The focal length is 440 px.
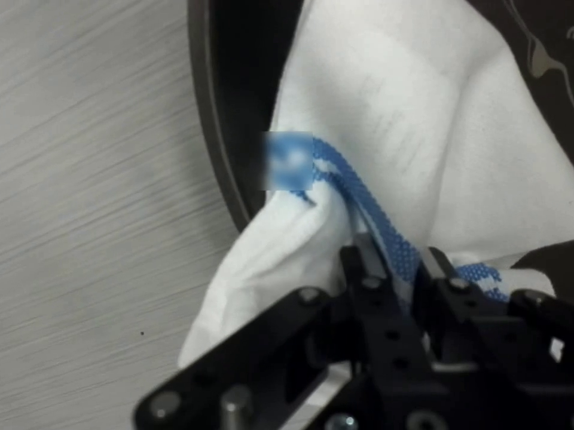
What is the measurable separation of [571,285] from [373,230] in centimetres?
11.0

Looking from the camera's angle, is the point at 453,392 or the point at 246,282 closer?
the point at 453,392

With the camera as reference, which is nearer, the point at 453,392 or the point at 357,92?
the point at 453,392

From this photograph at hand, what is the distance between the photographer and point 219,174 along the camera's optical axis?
15.1 cm

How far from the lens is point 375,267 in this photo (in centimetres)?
14.0

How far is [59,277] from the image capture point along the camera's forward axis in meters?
0.253

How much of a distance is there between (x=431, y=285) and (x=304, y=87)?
83mm

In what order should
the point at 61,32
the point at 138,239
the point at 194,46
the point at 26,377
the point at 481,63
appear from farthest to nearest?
the point at 26,377, the point at 138,239, the point at 61,32, the point at 481,63, the point at 194,46

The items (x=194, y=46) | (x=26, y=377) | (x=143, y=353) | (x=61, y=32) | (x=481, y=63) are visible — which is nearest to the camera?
(x=194, y=46)

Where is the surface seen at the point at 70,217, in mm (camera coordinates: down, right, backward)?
(1, -112, -235)

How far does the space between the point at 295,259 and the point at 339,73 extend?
70mm

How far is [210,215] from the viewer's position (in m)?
0.220

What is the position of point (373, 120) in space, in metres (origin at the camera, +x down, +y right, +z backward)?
(-0.034, 0.031, -0.155)

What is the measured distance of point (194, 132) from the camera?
0.205 metres

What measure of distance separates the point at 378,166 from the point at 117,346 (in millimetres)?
200

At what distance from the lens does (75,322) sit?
0.266 metres

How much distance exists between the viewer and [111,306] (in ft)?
0.841

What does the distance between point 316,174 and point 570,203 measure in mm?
98

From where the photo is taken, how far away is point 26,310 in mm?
267

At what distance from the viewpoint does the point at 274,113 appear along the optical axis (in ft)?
0.550

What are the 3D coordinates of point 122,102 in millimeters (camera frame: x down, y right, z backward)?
(-52, -75, -205)

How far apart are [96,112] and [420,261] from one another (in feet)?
0.526

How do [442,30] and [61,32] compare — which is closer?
[442,30]
